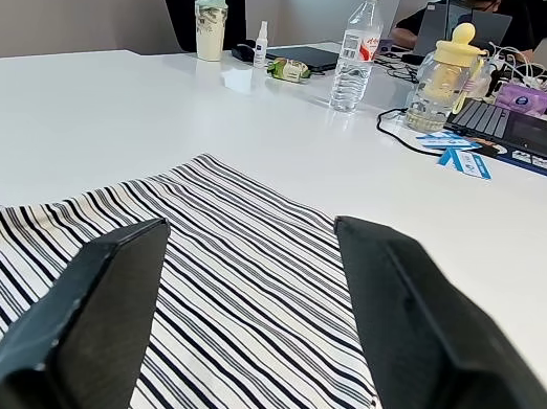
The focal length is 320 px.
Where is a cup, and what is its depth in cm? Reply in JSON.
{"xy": [209, 29], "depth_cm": 88.6}
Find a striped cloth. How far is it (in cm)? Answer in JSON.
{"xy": [236, 334], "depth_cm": 22.2}
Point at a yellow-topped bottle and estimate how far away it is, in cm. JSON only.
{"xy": [440, 82], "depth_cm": 61.7}
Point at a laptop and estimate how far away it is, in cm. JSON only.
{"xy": [509, 130], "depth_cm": 74.2}
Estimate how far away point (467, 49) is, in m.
0.575
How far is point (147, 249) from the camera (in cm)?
8.6
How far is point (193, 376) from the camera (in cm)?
19.6
